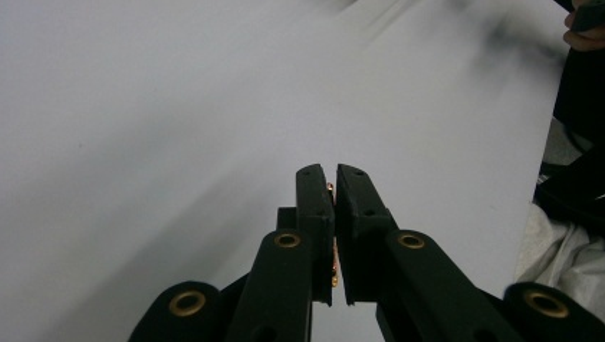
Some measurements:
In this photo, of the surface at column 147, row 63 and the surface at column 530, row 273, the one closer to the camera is the surface at column 147, row 63.
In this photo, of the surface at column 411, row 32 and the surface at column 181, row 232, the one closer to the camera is the surface at column 181, row 232.
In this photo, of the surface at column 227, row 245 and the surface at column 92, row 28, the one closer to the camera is the surface at column 227, row 245.
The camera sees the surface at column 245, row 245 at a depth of 17.1 cm.
